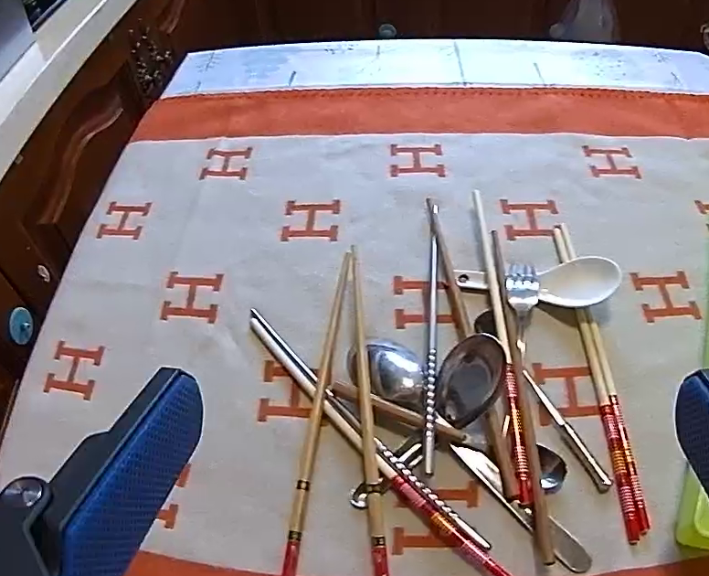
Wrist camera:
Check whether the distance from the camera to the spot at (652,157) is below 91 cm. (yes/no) Yes
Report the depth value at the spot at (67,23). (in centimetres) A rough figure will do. 56 cm
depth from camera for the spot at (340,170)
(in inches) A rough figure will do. 19 in
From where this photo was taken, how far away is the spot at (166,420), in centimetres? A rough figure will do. 11 cm
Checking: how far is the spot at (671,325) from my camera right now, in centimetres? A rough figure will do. 35 cm
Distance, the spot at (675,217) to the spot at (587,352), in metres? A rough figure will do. 0.16 m
